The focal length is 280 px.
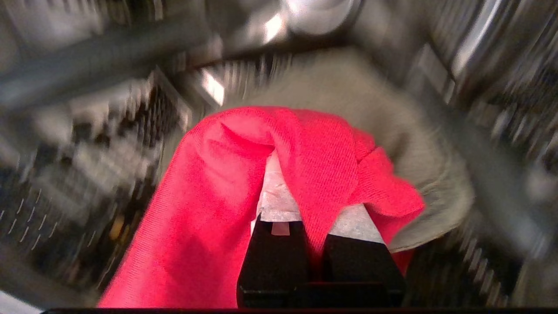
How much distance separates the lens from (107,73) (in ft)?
1.134

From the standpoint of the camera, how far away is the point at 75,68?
12.23 inches

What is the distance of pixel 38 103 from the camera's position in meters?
0.281

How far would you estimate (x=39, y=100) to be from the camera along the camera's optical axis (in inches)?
11.08

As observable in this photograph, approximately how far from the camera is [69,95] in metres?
0.307

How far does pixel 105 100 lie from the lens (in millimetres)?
340

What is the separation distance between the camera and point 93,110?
327 millimetres

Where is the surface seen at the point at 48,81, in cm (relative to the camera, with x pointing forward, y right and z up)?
(28.8, -23.7, 8.0)

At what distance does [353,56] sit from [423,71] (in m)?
0.116

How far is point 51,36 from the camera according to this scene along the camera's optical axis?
287mm

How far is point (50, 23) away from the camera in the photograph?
0.284 metres

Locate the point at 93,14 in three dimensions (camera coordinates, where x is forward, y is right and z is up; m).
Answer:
(0.322, -0.214, 0.168)

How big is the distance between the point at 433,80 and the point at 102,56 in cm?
47.1

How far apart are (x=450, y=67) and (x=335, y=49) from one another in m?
0.183

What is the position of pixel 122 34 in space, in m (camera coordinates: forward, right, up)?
(0.357, -0.200, 0.160)
